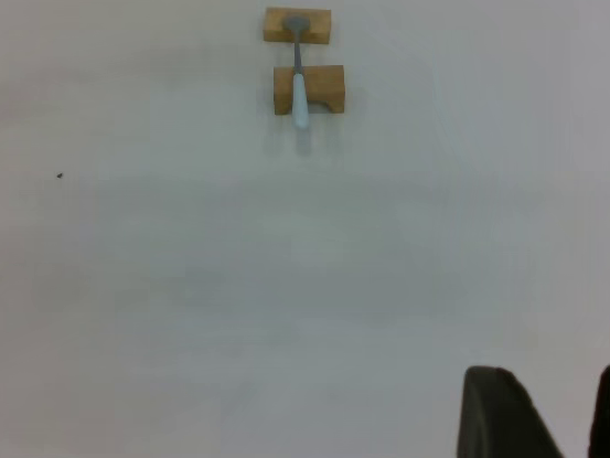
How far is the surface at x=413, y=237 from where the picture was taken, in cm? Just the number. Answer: 54.8
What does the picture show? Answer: A small spoon-like utensil with a light blue handle rests across two brown blocks on a pale surface, with dark gripper fingers at the lower right.
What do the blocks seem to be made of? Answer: Wood
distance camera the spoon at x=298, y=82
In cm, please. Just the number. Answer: 57.5
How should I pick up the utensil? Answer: Grip its light blue handle gently, without bumping the blocks.
